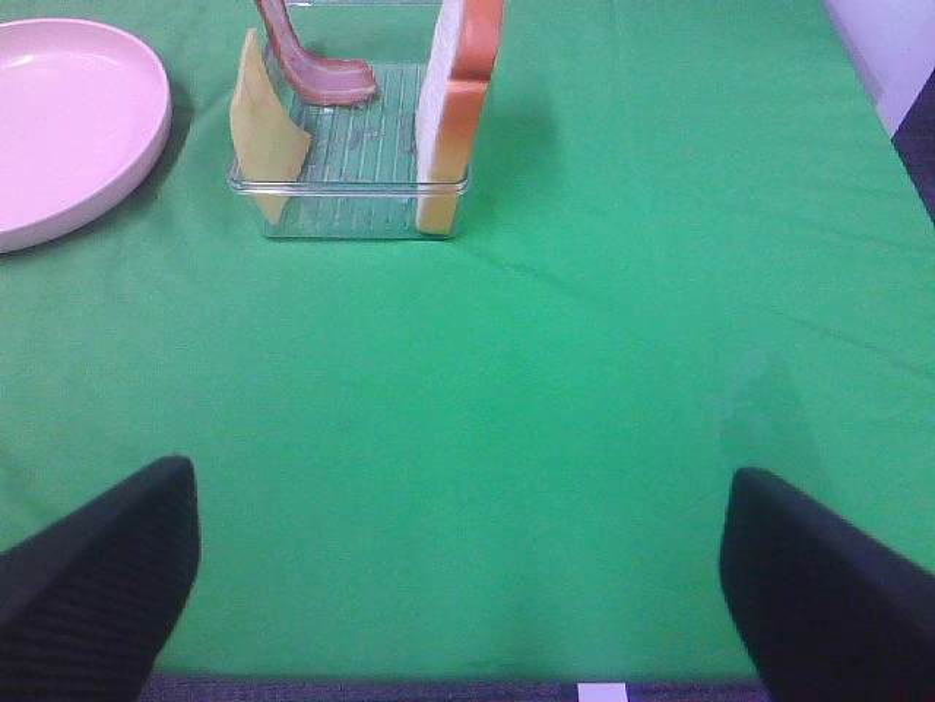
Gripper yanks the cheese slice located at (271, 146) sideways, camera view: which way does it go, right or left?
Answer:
right
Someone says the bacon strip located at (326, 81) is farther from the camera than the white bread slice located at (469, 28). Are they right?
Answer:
yes
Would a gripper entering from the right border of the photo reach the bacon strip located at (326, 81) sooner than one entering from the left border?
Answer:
no
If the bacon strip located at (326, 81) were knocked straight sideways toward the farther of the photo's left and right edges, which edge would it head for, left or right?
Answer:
right
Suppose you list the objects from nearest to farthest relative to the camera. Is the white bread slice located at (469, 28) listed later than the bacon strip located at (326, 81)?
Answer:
no
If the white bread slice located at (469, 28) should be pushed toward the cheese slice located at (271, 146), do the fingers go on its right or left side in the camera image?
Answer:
right
